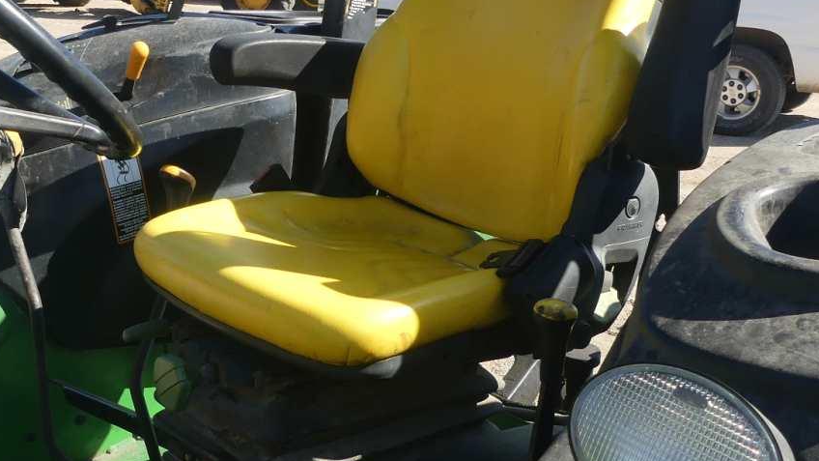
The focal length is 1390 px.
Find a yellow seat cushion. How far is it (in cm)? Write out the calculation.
Location: (324, 273)
Edge pixels: (136, 251), (501, 294)
Size in the image = √((501 - 136)² + (294 - 251)²) = 368 px
Physical size ≈ 38.4 cm
Depth = focal length · physical size / size in the image = 1390 · 38.4 / 368 = 145.0 cm
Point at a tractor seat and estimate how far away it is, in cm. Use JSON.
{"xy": [437, 147], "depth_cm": 169.1}
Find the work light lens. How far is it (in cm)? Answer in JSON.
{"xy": [682, 455], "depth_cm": 82.9}
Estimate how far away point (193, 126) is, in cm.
182.5
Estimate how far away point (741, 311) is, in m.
0.93
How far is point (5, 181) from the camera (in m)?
1.64
